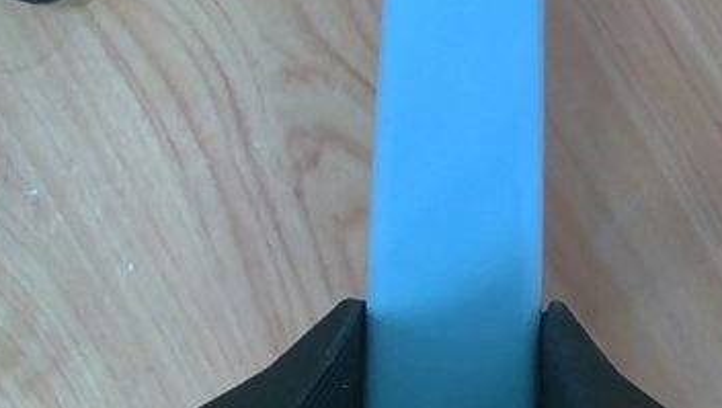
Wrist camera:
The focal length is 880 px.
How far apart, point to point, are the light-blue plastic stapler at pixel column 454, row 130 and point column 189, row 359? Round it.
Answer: roughly 8 centimeters
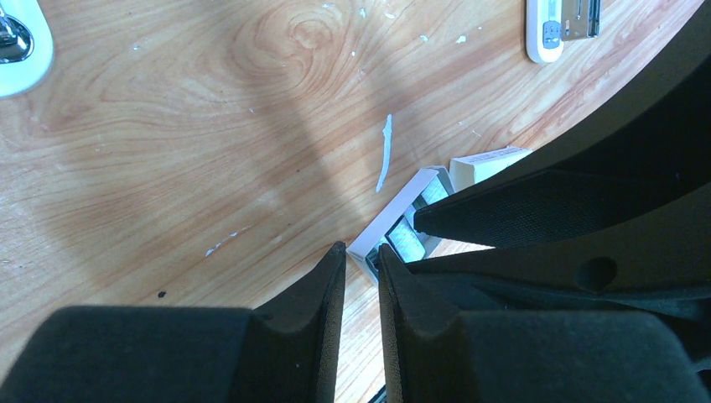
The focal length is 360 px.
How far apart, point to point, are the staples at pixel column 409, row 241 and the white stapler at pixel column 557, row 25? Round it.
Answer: roughly 15 centimeters
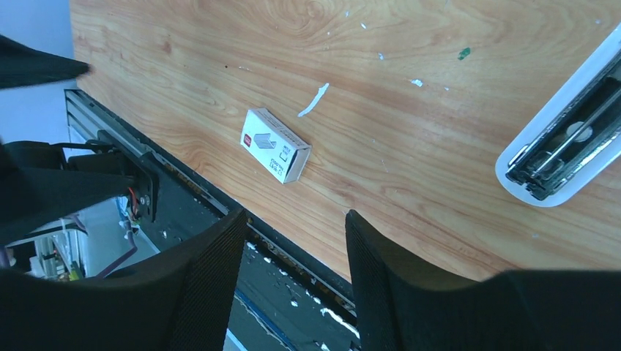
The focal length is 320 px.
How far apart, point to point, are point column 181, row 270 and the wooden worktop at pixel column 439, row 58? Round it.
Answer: roughly 15 centimeters
